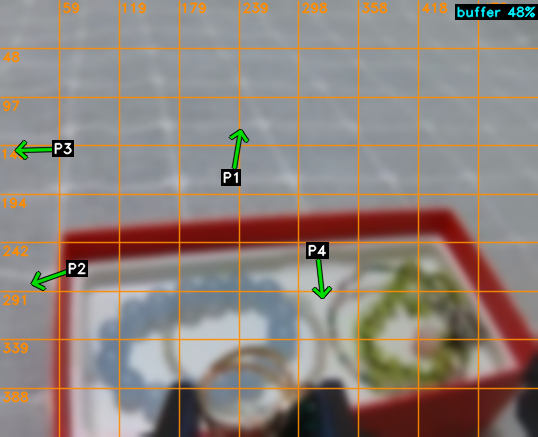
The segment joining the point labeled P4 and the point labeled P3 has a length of 0.232 metres.
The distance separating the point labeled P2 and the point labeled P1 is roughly 0.187 metres.
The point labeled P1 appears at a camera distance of 0.346 metres.
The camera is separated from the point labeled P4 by 0.195 metres.
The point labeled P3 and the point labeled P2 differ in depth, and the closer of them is the point labeled P2.
